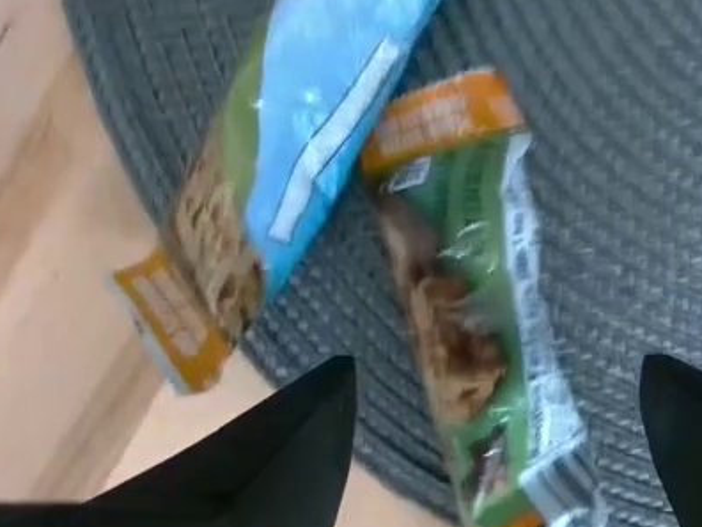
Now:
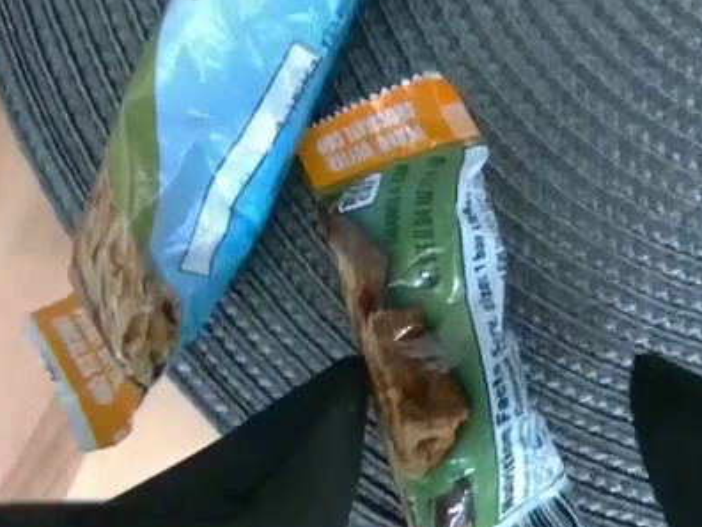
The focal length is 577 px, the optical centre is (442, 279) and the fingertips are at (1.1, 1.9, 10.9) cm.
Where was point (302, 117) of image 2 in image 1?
[381, 104]
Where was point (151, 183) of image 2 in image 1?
[252, 155]
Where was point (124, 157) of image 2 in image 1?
[232, 130]
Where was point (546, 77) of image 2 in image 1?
[592, 85]
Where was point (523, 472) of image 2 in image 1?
[549, 425]
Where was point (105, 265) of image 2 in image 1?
[206, 227]
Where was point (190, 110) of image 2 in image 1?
[291, 91]
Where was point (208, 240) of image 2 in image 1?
[292, 211]
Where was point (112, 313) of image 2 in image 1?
[210, 271]
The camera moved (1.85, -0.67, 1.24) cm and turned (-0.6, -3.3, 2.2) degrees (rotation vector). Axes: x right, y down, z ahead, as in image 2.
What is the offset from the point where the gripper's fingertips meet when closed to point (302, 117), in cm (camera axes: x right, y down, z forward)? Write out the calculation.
Same point in image 1: (381, 104)
Lens distortion: small
With the camera's turn undone = (381, 104) rotated by (0.6, 3.3, -2.2) degrees = (408, 100)
Disparity in x = 408 - 302 = 106 px
Pixels from centre = 408 - 442 = -34 px
Depth = (focal length * move right - pixels from centre * move ahead) / disparity = (577 * 1.85 - (-34) * 1.24) / 106 = (1067.45 - (-42.16)) / 106 = 1109.61 / 106 = 10.5 cm
Right of the camera = (x - centre x) * depth / focal length = (302 - 442) * 10.5 / 577 = -2.5 cm
Down from the camera = (y - centre y) * depth / focal length = (117 - 279) * 10.5 / 577 = -2.9 cm
From the fingertips = (right, down, depth) - fingertips = (-2.5, -2.9, 10.5) - (1.1, 1.9, 10.9) = (-3.6, -4.8, -0.4) cm
If I closed now, would that point be between the fingertips? no
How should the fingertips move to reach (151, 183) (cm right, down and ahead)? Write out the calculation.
Same point in image 1: (252, 155)
Lens distortion: small
With the camera's turn undone = (252, 155) rotated by (0.6, 3.3, -2.2) degrees = (283, 158)
Disparity in x = 283 - 151 = 132 px
Pixels from centre = 283 - 442 = -159 px
Depth = (focal length * move right - pixels from centre * move ahead) / disparity = (577 * 1.85 - (-159) * 1.24) / 132 = (1067.45 - (-197.16)) / 132 = 1264.61 / 132 = 9.6 cm
Right of the camera = (x - centre x) * depth / focal length = (151 - 442) * 9.6 / 577 = -4.8 cm
Down from the camera = (y - centre y) * depth / focal length = (183 - 279) * 9.6 / 577 = -1.6 cm
From the fingertips = (right, down, depth) - fingertips = (-4.8, -1.6, 9.6) - (1.1, 1.9, 10.9) = (-5.9, -3.5, -1.3) cm
If I closed now, would that point be between the fingertips? no
